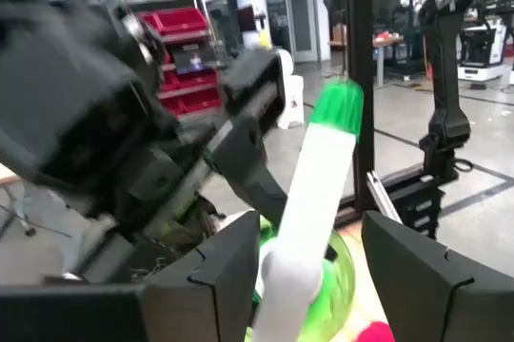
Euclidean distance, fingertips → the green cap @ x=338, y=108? About 4.4 cm.
